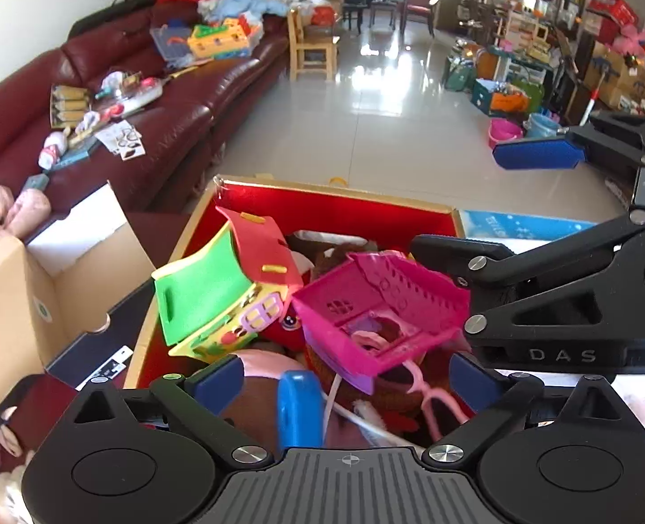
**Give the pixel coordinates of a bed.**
bed not visible

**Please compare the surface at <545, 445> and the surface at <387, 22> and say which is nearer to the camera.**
the surface at <545, 445>

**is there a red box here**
yes

